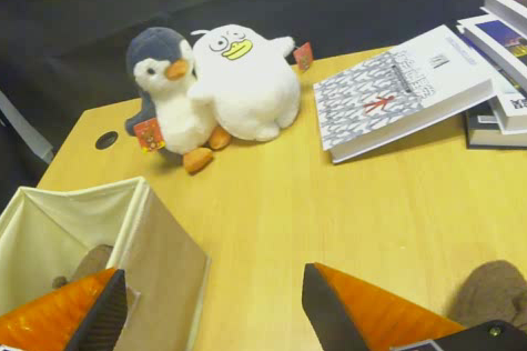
- Would you say the white toy at (x=250, y=86) is wider than 24 cm?
- no
- What depth would a depth sensor at the camera report for the box at (x=52, y=224)?
- Around 40.7 cm.
- For the white toy at (x=250, y=86) and the book at (x=427, y=80), whose distance to the camera is larger?
- Farther: the white toy
